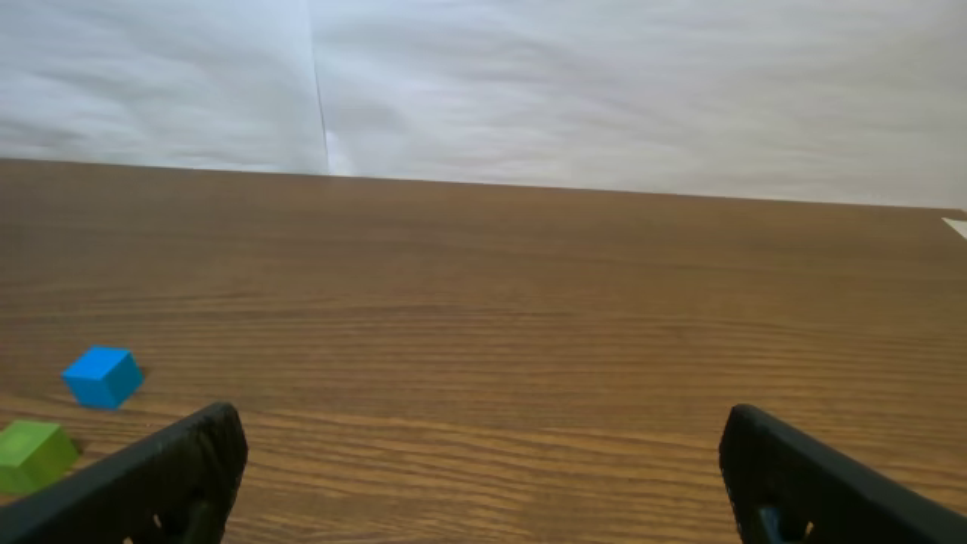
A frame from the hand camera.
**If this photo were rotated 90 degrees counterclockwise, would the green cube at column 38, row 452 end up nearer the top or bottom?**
Bottom

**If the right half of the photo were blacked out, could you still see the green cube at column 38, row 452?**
Yes

